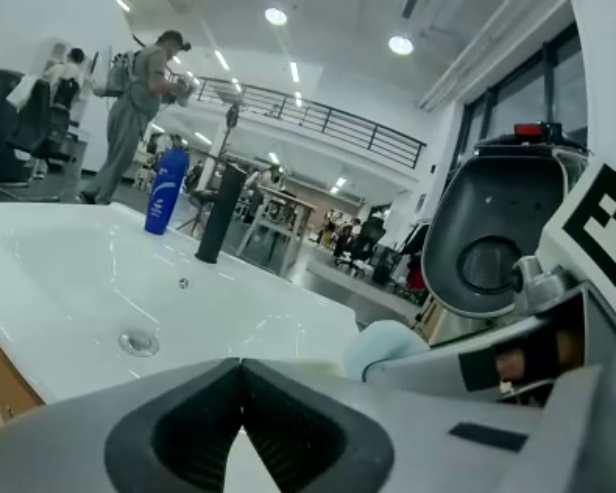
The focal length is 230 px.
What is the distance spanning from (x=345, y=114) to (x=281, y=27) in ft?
9.634

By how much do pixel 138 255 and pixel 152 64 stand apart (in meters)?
1.838

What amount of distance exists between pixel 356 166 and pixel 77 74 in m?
6.161

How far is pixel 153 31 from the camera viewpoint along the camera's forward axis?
4883 millimetres

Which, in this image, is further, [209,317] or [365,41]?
[365,41]

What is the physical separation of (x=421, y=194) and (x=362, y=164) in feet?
5.554

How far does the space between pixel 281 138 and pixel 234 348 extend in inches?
267.44

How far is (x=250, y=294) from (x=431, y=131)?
7.196m

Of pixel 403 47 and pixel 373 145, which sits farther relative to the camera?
pixel 373 145

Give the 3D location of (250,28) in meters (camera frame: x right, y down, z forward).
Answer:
(-1.216, -6.150, 5.098)

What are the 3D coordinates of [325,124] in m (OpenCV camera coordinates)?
(0.591, -3.371, 6.252)

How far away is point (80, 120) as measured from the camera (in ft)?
7.400

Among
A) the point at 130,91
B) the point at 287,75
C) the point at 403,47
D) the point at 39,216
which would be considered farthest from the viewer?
the point at 287,75

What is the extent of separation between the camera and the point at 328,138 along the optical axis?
617.5cm

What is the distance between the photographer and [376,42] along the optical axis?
479.4 centimetres

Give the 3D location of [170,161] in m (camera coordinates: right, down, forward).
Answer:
(-0.250, -0.164, 0.376)

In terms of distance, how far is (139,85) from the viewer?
4.070 feet

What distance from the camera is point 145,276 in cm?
31.7

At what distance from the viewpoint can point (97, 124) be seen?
263.8 centimetres

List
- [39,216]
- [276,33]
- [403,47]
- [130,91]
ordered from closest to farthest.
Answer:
1. [39,216]
2. [130,91]
3. [403,47]
4. [276,33]

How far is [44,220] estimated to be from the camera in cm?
22.1

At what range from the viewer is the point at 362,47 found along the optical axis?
5.060m

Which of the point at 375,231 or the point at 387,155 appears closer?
the point at 375,231
